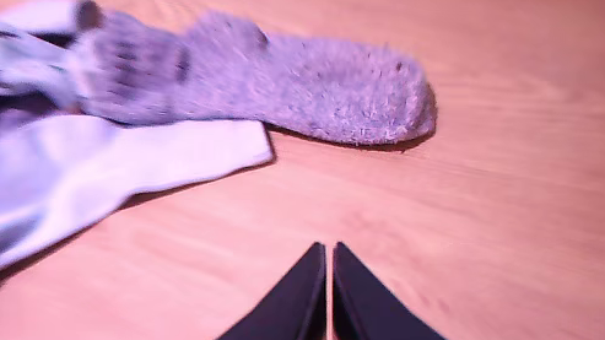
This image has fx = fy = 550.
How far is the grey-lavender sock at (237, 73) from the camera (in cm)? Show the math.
True size ≈ 22.4 cm
Edges: (81, 59), (429, 91)
Size in the image = sqrt((429 - 81)^2 + (91 - 59)^2) = 349 px
Distance = focal length * true size / size in the image = 550 * 22.4 / 349 = 35.3 cm
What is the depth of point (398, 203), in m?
0.320
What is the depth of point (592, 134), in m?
0.341
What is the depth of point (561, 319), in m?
0.272
